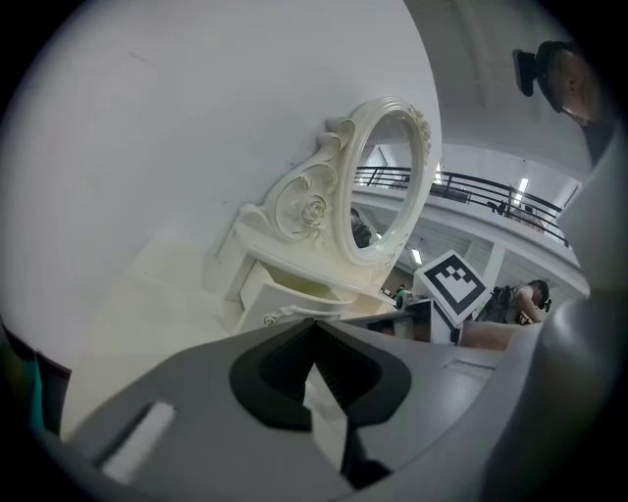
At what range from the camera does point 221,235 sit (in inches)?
10.38

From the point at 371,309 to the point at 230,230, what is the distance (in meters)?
0.573

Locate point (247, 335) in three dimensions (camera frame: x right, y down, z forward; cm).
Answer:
(-3.8, 5.1, 7.7)

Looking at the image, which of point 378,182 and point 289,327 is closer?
point 289,327

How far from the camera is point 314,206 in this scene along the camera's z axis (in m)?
0.301

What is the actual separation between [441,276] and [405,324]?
0.058 meters

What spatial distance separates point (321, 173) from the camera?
297mm

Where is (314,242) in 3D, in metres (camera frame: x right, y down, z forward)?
(0.005, -0.019, 0.364)

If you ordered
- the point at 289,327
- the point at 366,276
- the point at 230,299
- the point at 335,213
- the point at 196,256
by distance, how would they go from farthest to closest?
the point at 366,276
the point at 335,213
the point at 196,256
the point at 230,299
the point at 289,327

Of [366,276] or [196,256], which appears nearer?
[196,256]

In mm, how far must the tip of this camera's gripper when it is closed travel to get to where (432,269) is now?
117

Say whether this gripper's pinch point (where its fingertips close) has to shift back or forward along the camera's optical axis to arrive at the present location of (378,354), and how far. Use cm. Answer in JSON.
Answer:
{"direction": "back", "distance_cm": 5.1}

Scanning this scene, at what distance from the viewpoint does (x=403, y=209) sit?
0.648 metres

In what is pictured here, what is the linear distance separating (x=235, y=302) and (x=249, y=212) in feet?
0.508

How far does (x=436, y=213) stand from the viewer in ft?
7.964

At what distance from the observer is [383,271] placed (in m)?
0.671

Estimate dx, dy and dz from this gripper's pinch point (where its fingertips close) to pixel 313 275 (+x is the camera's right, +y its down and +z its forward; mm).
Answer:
(-7, -19, 95)

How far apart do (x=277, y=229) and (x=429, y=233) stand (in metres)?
4.099

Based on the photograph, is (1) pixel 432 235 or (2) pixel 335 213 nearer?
(2) pixel 335 213

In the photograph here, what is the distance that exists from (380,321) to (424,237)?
456.3 cm

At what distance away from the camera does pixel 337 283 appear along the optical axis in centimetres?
25.4

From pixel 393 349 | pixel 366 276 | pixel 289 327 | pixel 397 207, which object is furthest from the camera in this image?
pixel 397 207

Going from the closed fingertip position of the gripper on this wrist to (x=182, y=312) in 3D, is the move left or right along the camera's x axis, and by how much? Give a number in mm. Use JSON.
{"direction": "left", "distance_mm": 155}

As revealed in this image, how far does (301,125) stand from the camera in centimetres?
26.5

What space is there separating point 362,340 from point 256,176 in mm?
305

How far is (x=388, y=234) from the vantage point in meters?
0.638

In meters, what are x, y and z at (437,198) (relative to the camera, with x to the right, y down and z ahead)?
(2.565, -1.074, 2.424)
